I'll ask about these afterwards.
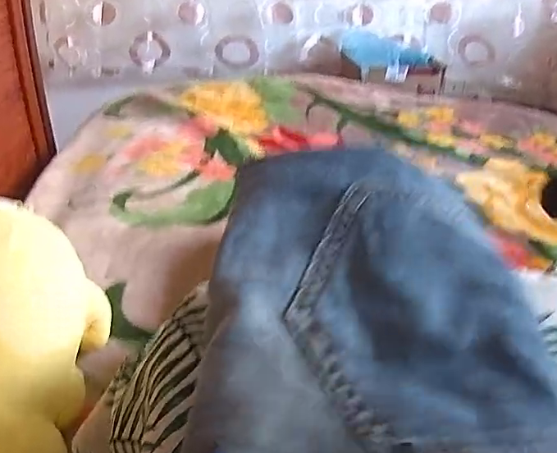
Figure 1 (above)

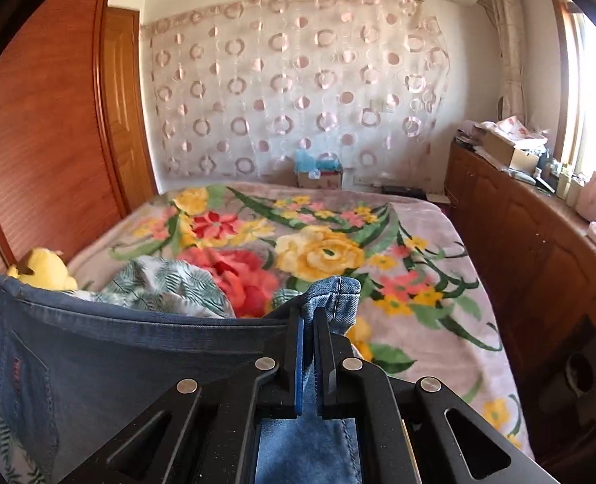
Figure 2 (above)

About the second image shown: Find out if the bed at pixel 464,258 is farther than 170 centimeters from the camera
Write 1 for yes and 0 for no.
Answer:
0
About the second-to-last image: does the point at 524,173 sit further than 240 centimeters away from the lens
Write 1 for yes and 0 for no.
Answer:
0
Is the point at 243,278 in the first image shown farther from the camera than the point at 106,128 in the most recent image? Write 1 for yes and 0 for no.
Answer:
0
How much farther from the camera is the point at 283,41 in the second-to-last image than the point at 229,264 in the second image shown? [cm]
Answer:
100.9 centimeters
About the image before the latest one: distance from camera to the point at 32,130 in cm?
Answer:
93.7 centimeters
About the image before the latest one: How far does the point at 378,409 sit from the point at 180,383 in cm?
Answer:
10.6 centimeters
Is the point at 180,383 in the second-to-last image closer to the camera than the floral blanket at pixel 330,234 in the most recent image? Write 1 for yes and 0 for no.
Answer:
1
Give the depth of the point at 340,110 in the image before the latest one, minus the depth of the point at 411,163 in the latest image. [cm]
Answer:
-46.4 centimeters
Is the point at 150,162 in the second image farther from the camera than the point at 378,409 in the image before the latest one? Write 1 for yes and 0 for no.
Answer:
1
